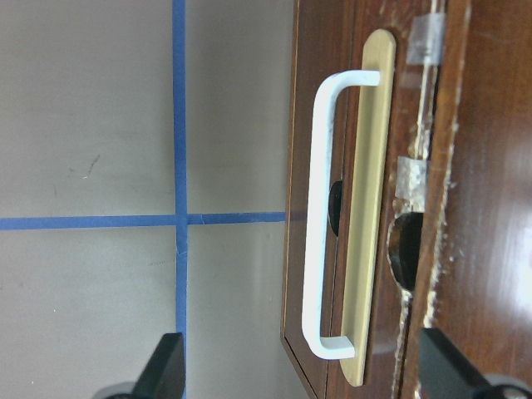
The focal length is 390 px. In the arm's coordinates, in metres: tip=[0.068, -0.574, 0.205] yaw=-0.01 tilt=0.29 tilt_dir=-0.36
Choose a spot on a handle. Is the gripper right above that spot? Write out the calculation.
Handle: at (350, 345)
Spot straight below the gripper: (221, 217)
Error right in the image ~ 0.053 m
Error up in the image ~ -0.046 m
Image right, in the arm's axes = (cos(yaw), sin(yaw)) = (cos(-0.01), sin(-0.01)) = (1.000, -0.010)
Image up, in the arm's axes = (-sin(yaw), cos(yaw)) = (0.010, 1.000)
Move = error right * image right + error up * image up = 0.053 * (1.000, -0.010) + (-0.046) * (0.010, 1.000) = (0.053, -0.047) m
New position = tip + move = (0.068, -0.574) + (0.053, -0.047) = (0.121, -0.621) m
Distance to move = sqrt(0.053**2 + (-0.047)**2) = 0.071 m
Lined up (within 0.02 m)? 0.071 >= 0.02, so no
